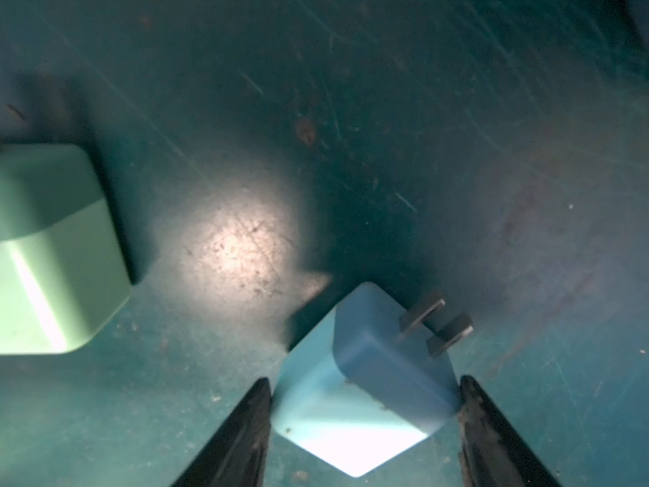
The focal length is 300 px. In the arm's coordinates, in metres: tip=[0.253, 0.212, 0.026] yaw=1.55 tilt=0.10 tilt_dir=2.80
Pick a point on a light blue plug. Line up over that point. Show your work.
Light blue plug: at (366, 384)
Where the gripper would land: (369, 405)
Error right in the image ≈ -0.002 m
Error up in the image ≈ 0.020 m
Image right, in the arm's axes = (cos(yaw), sin(yaw)) = (cos(1.55), sin(1.55)) = (0.021, 1.000)
Image up, in the arm's axes = (-sin(yaw), cos(yaw)) = (-1.000, 0.021)
Move = error right * image right + error up * image up = -0.002 * (0.021, 1.000) + 0.020 * (-1.000, 0.021) = (-0.020, -0.002) m
New position = tip + move = (0.253, 0.212) + (-0.020, -0.002) = (0.233, 0.210) m
Distance to move = sqrt((-0.020)^2 + (-0.002)^2) = 0.02010 m
Lined up before moving (within 0.02 m)? 0.02010 >= 0.02, so no
